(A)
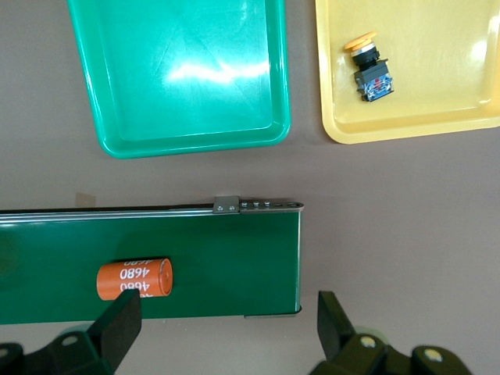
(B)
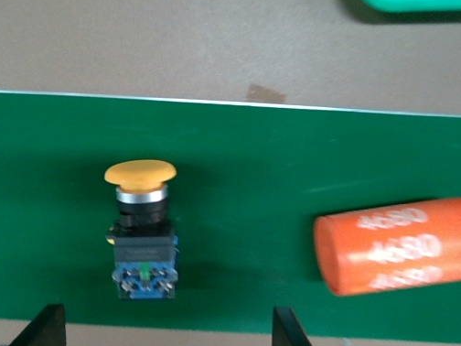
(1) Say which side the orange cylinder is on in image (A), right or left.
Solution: left
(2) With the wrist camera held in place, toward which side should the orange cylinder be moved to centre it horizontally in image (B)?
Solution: left
